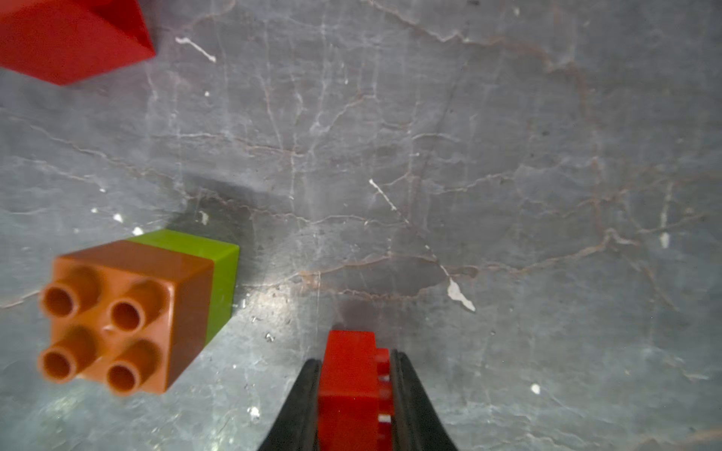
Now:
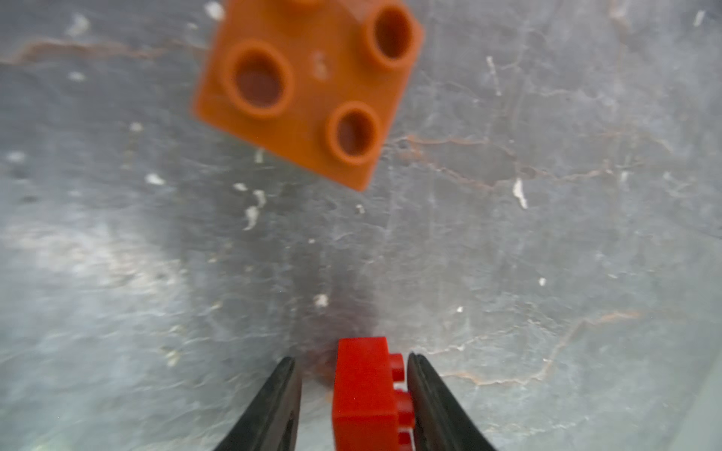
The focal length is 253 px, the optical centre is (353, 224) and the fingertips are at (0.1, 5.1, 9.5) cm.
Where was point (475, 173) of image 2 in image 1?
[386, 288]
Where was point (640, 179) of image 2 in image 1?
[712, 236]
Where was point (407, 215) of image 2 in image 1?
[317, 336]
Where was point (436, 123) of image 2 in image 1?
[326, 254]
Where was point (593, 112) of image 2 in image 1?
[558, 181]
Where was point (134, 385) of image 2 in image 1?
out of view
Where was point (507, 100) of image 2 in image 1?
[407, 211]
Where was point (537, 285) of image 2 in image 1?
[527, 393]
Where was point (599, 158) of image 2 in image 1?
[595, 230]
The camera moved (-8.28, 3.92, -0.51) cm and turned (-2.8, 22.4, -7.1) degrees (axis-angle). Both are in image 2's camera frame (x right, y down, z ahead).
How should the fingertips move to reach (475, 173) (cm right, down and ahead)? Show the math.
Same point in image 1: (386, 288)
Lens distortion: small
Corrected for the turn = (386, 288) rotated by (2.8, -22.4, 7.1) degrees = (278, 274)
Disparity in x = 278 - 475 = -197 px
Pixels from centre = 278 - 353 = -75 px
Depth = (focal length × move right - pixels from centre × move ahead) / disparity = (253 × (-8.28) - (-75) × (-0.51)) / (-197) = (-2094.84 - 38.25) / (-197) = -2133.09 / (-197) = 10.8 cm
Right of the camera ≈ 5.2 cm
Down from the camera ≈ -2.0 cm
From the fingertips = (right, down, depth) - fingertips = (5.2, -2.0, 10.8) - (0.1, 5.1, 9.5) = (5.1, -7.1, 1.3) cm
Between the fingers? no
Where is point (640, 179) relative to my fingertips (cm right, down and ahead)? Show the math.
Same point in image 1: (712, 236)
Lens distortion: small
Corrected for the turn = (712, 236) rotated by (2.8, -22.4, 7.1) degrees = (511, 247)
Disparity in x = 511 - 640 = -129 px
Pixels from centre = 511 - 353 = 158 px
Depth = (focal length × move right - pixels from centre × move ahead) / disparity = (253 × (-8.28) - 158 × (-0.51)) / (-129) = (-2094.84 - (-80.58)) / (-129) = -2014.26 / (-129) = 15.6 cm
Right of the camera ≈ 17.8 cm
Down from the camera ≈ -2.6 cm
From the fingertips = (right, down, depth) - fingertips = (17.8, -2.6, 15.6) - (0.1, 5.1, 9.5) = (17.7, -7.7, 6.1) cm
Between the fingers? no
